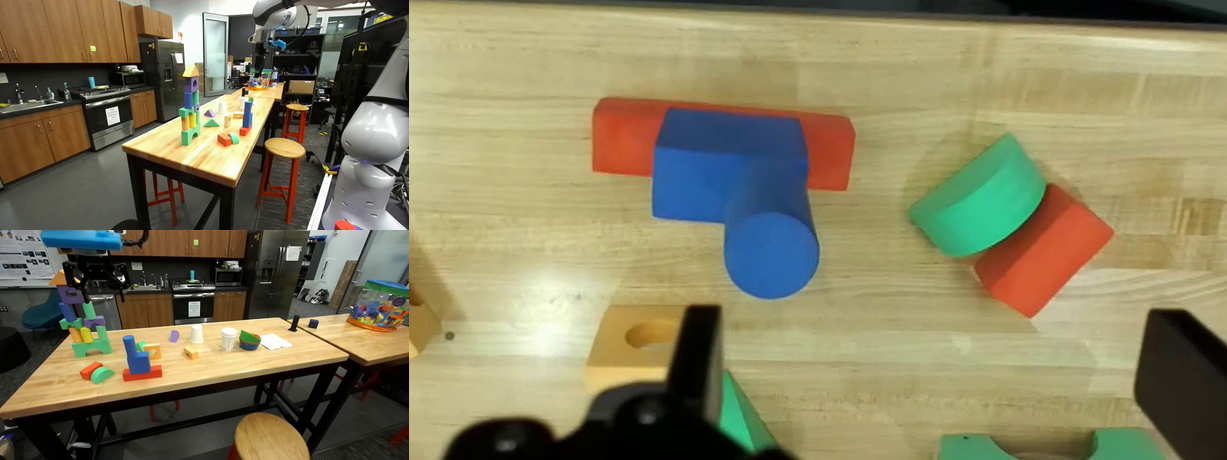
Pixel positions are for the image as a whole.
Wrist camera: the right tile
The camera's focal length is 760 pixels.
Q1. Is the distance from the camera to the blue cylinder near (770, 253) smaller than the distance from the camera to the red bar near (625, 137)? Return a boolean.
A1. true

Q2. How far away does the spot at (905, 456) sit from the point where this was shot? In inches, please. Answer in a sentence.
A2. Looking through the camera, the spot at (905, 456) is about 23 in away.

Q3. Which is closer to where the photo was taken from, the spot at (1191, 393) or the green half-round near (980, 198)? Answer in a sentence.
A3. Checking the spot at (1191, 393) against the green half-round near (980, 198), the one with less depth is the spot at (1191, 393).

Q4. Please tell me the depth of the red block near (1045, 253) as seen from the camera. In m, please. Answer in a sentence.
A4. The estimated depth of the red block near (1045, 253) from the camera is 0.47 m.

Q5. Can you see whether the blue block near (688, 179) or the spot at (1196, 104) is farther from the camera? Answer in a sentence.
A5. Comparing how far the blue block near (688, 179) and the spot at (1196, 104) are from the camera, the farther is the spot at (1196, 104).

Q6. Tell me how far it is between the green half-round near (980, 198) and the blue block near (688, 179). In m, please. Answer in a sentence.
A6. The 3D distance between the green half-round near (980, 198) and the blue block near (688, 179) comes to 0.18 m.

